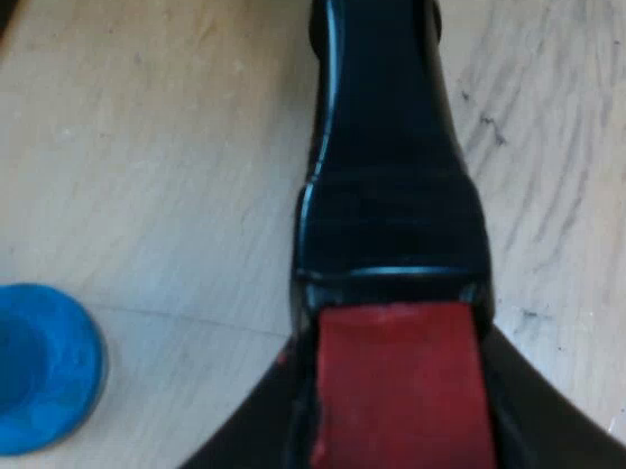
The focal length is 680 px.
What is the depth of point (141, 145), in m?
0.235
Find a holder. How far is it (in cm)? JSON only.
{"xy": [381, 155], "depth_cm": 10.6}
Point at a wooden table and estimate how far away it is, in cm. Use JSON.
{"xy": [168, 132], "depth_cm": 23.7}
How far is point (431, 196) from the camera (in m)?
0.101
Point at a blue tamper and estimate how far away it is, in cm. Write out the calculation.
Pixel: (39, 368)
Edge pixels: (53, 288), (53, 443)
Apparent size = 443 − 288 = 155 px
Actual size ≈ 4.4 cm
Depth = focal length × actual size ÷ apparent size = 680 × 4.4 ÷ 155 = 19.3 cm
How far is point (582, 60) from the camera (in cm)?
24.6
